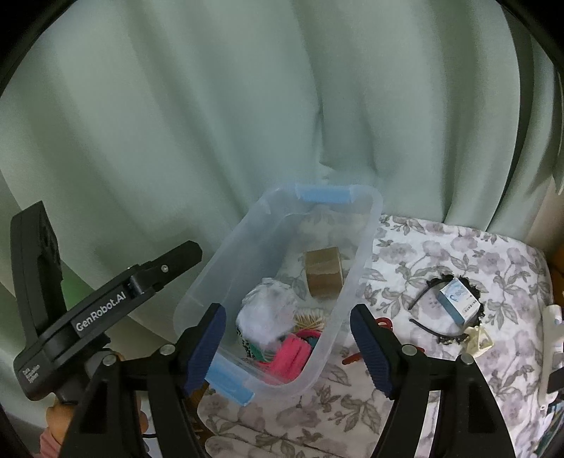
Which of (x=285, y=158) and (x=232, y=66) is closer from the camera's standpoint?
(x=232, y=66)

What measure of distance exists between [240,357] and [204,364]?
31.1cm

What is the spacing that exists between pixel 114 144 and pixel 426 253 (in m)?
0.560

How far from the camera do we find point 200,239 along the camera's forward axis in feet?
1.219

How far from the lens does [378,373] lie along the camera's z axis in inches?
2.78

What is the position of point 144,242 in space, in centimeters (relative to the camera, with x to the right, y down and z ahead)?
(-22.0, -0.9, 28.7)

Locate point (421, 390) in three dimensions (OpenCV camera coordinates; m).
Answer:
(0.046, 0.048, 0.050)

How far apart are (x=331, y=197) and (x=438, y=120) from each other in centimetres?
24.1

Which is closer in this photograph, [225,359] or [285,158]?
[225,359]

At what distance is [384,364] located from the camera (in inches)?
2.69

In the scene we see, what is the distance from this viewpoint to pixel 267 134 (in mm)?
352

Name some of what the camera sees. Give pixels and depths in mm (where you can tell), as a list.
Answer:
- brown tape roll [323, 277]: 333 mm
- black headband [440, 336]: 251 mm
- crumpled white paper ball [268, 312]
- green curtain [247, 106]: 307 mm
- clear plastic bin [367, 226]
- small blue-white box [458, 299]: 255 mm

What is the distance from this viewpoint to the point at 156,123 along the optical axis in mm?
231

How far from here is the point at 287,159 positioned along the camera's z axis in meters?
0.399

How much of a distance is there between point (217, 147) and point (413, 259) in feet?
1.437

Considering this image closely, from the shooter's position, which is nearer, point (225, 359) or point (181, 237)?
point (225, 359)

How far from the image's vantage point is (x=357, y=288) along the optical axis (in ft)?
0.673

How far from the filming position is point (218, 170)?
0.387m
